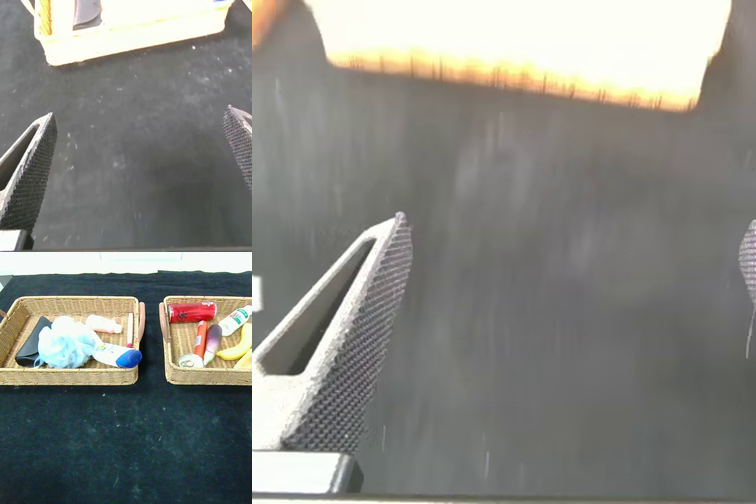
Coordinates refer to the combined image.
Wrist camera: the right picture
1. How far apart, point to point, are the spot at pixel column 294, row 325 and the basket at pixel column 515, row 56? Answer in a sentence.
The 3D distance between the spot at pixel column 294, row 325 and the basket at pixel column 515, row 56 comes to 408 mm.
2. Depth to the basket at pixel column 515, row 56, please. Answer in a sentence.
The photo places the basket at pixel column 515, row 56 at a depth of 444 mm.
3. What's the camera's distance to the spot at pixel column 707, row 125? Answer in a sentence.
The camera sees the spot at pixel column 707, row 125 at a depth of 423 mm.
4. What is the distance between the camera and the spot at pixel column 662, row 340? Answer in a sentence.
The spot at pixel column 662, row 340 is at a depth of 316 mm.
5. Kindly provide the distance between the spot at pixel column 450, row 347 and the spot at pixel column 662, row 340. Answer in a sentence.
The spot at pixel column 662, row 340 lies at a distance from the spot at pixel column 450, row 347 of about 151 mm.
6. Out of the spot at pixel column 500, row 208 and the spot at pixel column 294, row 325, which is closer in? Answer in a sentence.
Between the spot at pixel column 500, row 208 and the spot at pixel column 294, row 325, the one closer to the camera is the spot at pixel column 294, row 325.
